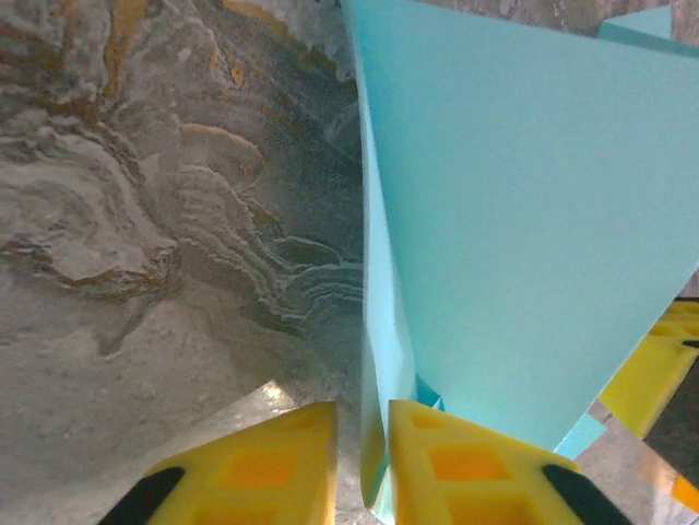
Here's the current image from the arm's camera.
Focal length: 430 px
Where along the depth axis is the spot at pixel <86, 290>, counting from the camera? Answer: 7.2 centimetres
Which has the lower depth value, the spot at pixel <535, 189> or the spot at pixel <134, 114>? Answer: the spot at pixel <134, 114>
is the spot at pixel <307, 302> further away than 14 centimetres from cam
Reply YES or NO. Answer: NO
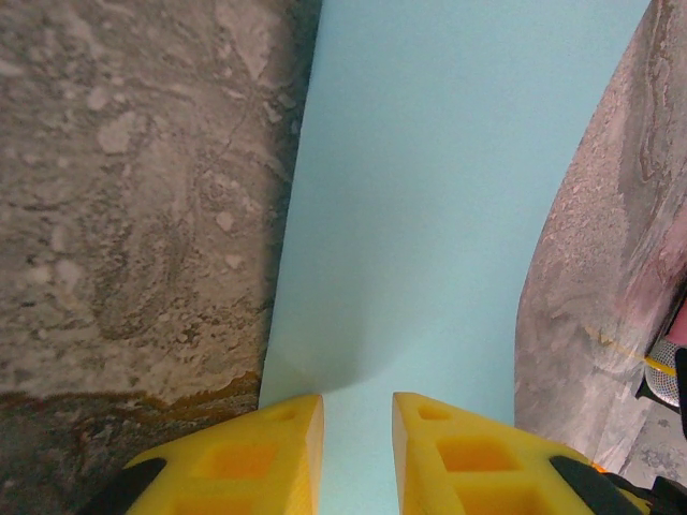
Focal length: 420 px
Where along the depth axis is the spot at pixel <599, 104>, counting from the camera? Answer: 12.8 centimetres
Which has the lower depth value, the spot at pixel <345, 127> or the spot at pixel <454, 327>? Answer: the spot at pixel <345, 127>
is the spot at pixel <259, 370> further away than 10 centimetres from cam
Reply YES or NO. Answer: NO
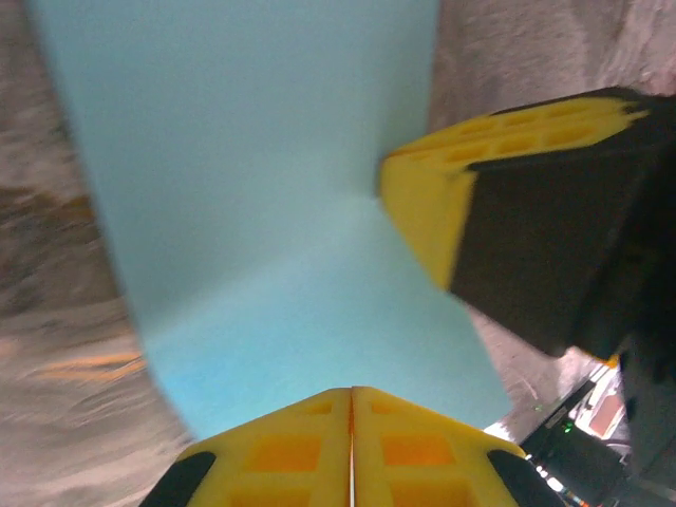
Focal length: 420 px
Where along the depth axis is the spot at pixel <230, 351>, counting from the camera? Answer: 11.7 centimetres
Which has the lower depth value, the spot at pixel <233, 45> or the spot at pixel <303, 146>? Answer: the spot at pixel <233, 45>
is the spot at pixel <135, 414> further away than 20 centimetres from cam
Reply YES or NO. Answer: NO
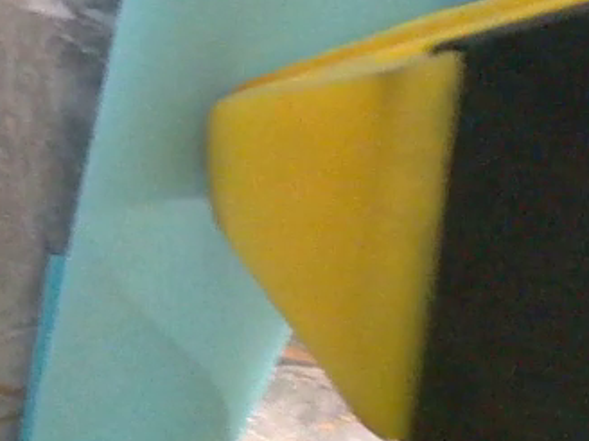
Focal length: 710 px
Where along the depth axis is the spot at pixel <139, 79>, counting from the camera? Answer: 8.2 centimetres
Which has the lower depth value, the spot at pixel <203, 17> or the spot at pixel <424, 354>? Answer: the spot at pixel <424, 354>
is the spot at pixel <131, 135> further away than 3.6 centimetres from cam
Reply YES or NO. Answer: YES
